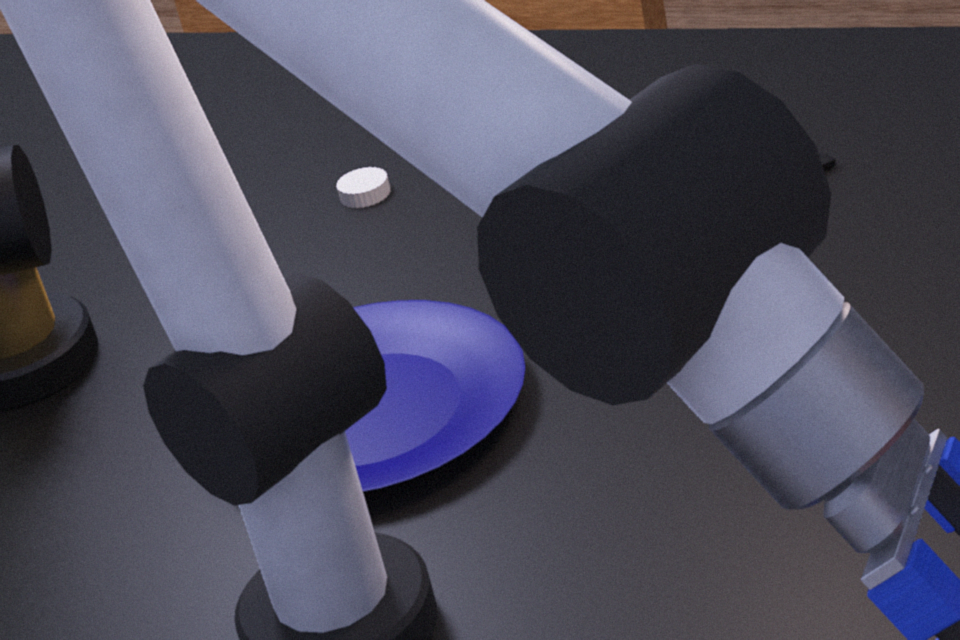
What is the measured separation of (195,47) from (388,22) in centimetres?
134.2

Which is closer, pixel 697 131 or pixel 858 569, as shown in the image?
pixel 697 131

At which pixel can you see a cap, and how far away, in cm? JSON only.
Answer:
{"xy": [363, 187], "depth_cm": 164.8}

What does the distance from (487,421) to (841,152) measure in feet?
1.503

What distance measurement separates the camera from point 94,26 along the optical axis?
955 mm

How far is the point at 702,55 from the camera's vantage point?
177.7 cm

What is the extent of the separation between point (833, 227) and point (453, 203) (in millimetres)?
348

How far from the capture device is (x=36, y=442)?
142.6cm

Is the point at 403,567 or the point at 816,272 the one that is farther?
the point at 403,567

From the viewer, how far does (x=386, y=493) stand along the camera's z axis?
4.215 feet

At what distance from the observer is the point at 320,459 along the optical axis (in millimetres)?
1062

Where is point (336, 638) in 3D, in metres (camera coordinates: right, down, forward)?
(-0.088, 0.196, 1.114)

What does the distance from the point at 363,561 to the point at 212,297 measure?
0.208 m

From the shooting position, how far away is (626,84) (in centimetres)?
175.6

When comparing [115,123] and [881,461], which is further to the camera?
[115,123]

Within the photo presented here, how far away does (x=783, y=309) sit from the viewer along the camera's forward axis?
68.8 cm

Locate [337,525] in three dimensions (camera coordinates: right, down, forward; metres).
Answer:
(-0.086, 0.123, 1.087)

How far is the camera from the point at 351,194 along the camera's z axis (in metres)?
1.644
